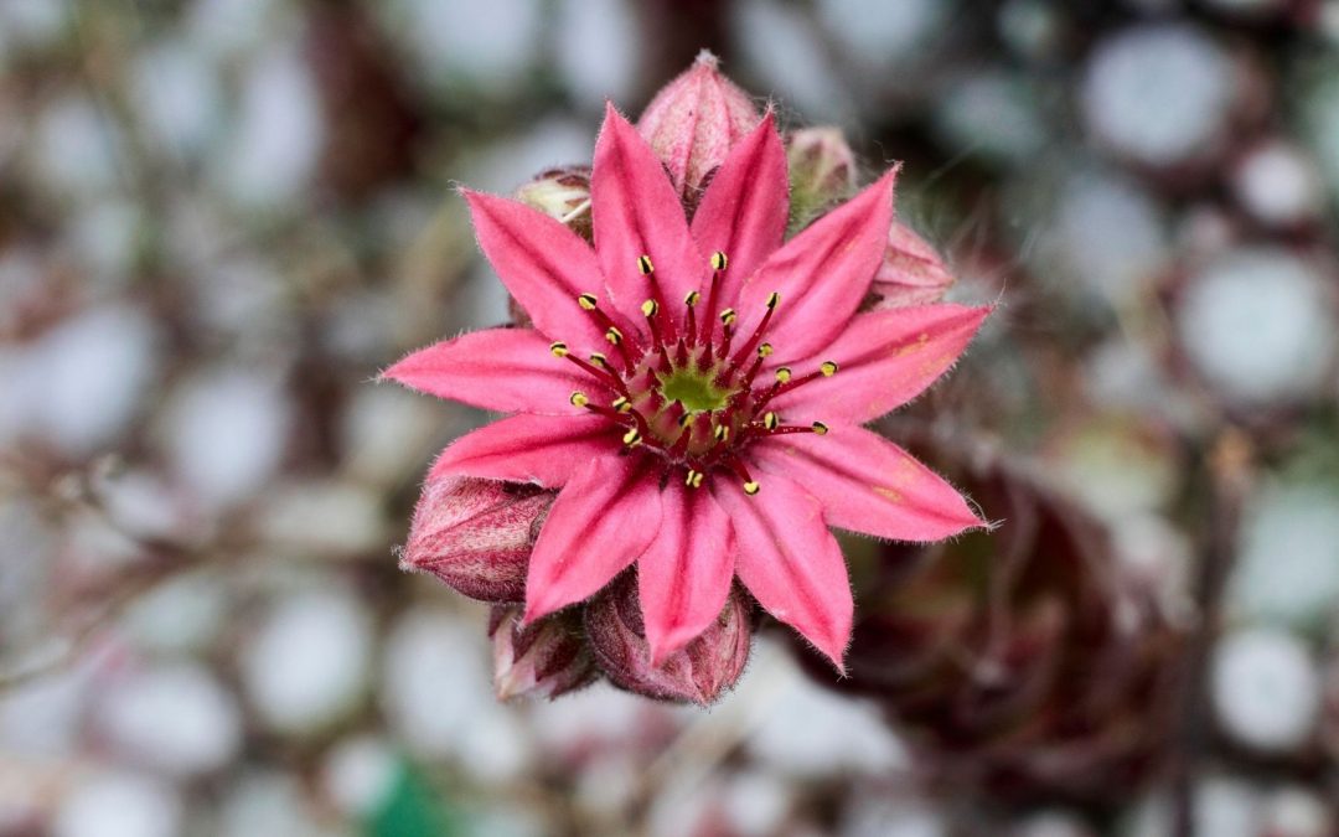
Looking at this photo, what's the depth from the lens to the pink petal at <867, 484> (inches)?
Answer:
About 2.9 inches.
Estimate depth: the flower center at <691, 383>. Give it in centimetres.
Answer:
About 8.0 centimetres.
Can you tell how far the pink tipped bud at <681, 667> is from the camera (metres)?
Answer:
About 0.072 metres.
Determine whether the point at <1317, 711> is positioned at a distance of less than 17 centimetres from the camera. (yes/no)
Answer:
Yes.
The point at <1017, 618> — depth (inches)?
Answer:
About 3.7 inches.
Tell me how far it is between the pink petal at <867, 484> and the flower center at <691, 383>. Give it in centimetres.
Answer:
About 0.9 centimetres.
